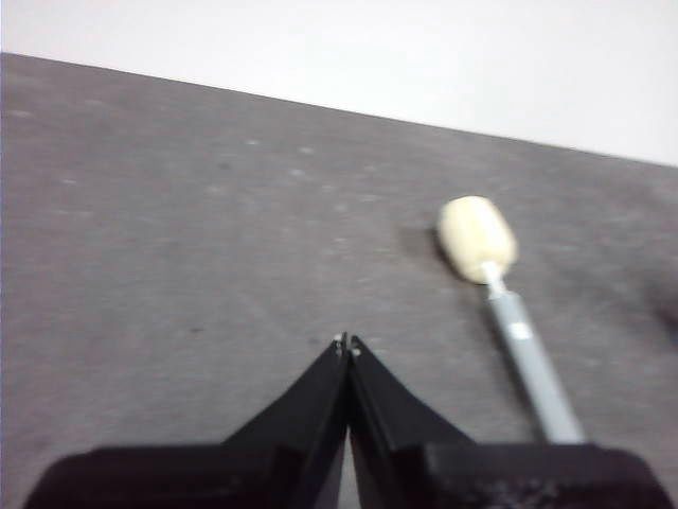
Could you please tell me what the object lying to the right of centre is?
A sponge-headed cleaning brush
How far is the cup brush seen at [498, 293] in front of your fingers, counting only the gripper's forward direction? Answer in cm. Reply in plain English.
Along the gripper's pointing direction, the cup brush seen at [498, 293] lies ahead of the fingertips by 22.1 cm.
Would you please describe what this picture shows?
A cup brush with a cream sponge-like head and a grey handle lies on a dark grey surface, with a pale background behind it and the black gripper fingers at the bottom.
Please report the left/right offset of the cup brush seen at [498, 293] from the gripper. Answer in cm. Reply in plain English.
The left/right displacement of the cup brush seen at [498, 293] relative to the tool tip is 11.6 cm to the right.
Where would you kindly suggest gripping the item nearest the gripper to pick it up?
Around the middle of its handle
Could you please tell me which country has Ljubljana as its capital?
Slovenia
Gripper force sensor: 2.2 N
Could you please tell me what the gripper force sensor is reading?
2.2 N
